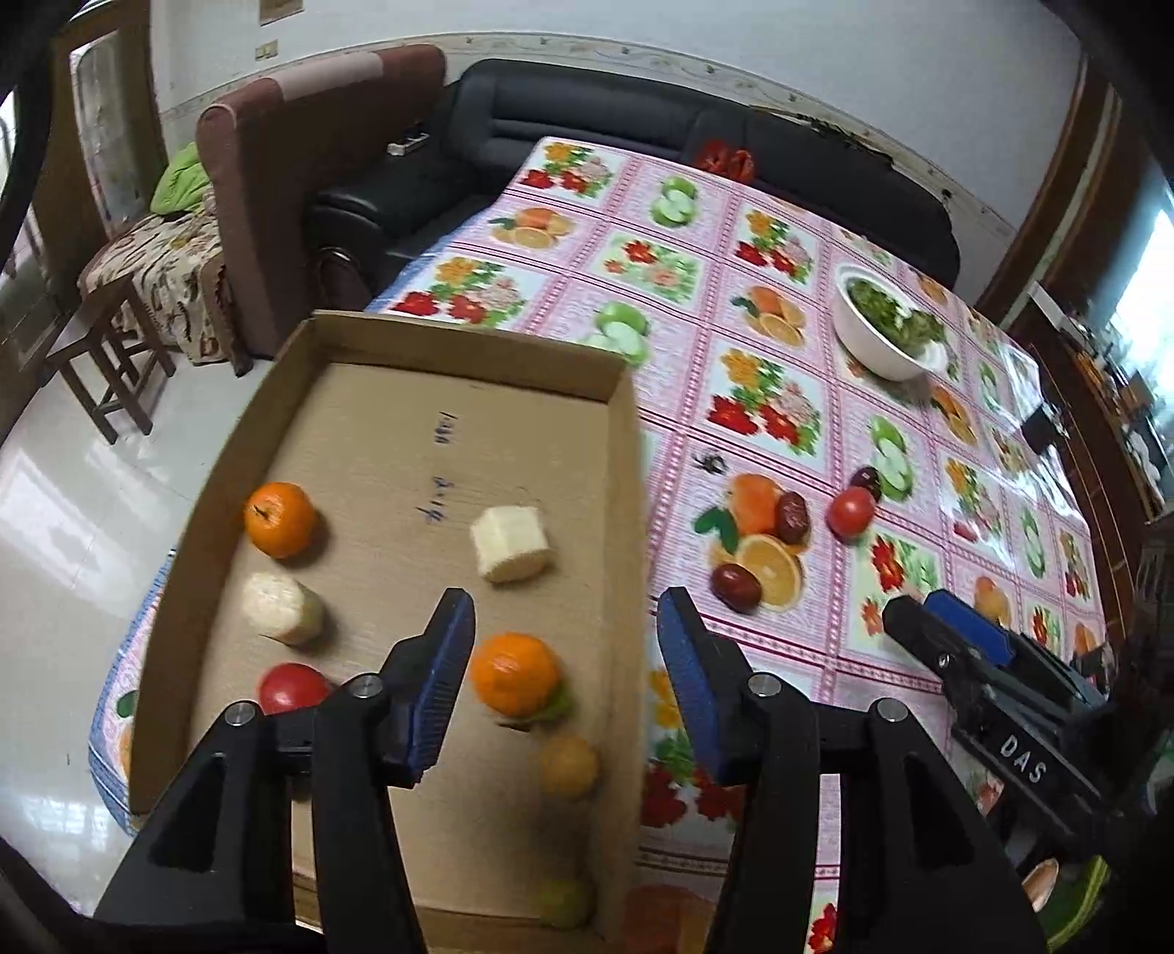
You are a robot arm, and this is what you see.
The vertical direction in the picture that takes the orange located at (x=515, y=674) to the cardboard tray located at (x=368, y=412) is up.
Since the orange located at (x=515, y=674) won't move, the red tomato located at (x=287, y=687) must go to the right in the image to meet it.
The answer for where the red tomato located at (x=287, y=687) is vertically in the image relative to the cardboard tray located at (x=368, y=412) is down.
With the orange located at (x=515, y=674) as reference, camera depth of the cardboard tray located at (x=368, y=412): farther.
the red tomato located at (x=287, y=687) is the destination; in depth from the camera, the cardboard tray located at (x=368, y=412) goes closer
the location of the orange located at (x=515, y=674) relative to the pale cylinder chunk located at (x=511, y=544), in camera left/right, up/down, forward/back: 0 cm to the right, 4 cm down and 3 cm back
